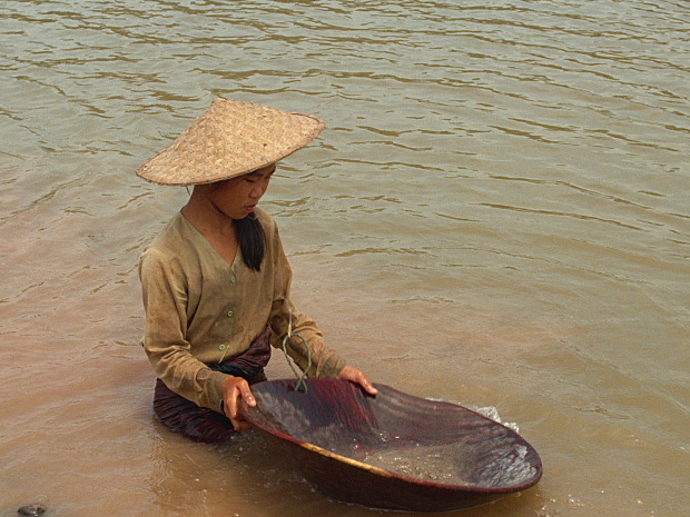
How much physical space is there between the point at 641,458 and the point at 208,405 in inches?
65.9

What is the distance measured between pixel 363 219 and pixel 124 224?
4.78ft

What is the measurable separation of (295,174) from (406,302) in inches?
74.0

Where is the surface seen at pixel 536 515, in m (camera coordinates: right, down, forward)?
(0.67, 0.90, 3.47)

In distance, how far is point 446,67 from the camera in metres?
8.34

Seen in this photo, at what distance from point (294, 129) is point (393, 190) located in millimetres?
3025

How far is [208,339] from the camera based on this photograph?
3.67m

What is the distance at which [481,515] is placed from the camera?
3.42m

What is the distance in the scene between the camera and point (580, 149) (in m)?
6.76

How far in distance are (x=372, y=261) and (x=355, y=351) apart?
3.33 feet

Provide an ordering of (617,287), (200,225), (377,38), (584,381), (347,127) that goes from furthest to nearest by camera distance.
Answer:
(377,38)
(347,127)
(617,287)
(584,381)
(200,225)

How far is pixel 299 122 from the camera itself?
3.44 metres

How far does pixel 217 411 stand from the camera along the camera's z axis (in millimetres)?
3670

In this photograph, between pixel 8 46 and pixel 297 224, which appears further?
pixel 8 46

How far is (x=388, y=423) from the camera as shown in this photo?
3685 mm

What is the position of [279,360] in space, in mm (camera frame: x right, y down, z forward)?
(-301, 473, 4592)

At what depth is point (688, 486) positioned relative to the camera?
12.0 feet

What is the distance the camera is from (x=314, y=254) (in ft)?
18.7

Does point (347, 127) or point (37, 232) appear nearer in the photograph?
point (37, 232)

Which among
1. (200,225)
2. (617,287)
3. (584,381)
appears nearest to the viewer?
(200,225)

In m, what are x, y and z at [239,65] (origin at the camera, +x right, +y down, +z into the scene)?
(-0.89, -1.64, 8.52)

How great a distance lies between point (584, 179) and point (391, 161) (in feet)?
4.19
